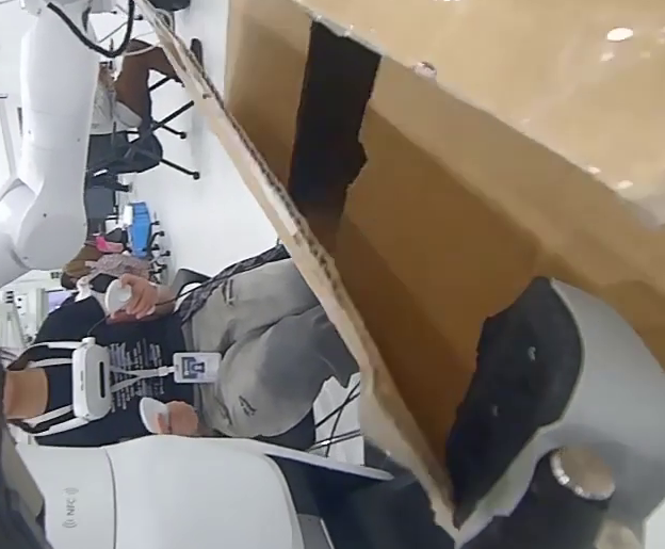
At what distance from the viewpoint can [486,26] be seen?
10.2 centimetres

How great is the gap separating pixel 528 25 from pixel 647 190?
0.125 ft

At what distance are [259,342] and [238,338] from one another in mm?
85

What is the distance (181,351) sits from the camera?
3.884 feet

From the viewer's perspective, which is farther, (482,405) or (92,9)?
(92,9)

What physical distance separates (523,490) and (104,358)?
120.5cm

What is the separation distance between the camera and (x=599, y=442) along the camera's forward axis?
7.9 cm

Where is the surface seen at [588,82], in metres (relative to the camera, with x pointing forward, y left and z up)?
(0.085, -0.040, 0.030)

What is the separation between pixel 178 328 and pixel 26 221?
665 mm

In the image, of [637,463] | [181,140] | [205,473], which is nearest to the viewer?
[637,463]

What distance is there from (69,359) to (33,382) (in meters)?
0.09

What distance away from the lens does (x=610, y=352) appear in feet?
0.28

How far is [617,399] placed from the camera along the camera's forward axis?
0.08 m

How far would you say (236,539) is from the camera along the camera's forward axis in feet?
1.57

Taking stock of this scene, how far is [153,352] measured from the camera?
46.15 inches

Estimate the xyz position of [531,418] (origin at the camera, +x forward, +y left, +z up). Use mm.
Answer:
(83, -30, -22)

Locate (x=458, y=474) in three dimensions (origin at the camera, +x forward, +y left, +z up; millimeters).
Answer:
(99, -23, -37)

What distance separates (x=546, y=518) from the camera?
6.9 cm

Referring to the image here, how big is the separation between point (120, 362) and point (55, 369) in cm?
15.4

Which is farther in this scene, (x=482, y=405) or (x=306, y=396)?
(x=306, y=396)

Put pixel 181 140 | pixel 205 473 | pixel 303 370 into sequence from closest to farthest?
pixel 205 473, pixel 303 370, pixel 181 140

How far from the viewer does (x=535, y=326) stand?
9.3 centimetres

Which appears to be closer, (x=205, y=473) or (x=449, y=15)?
(x=449, y=15)
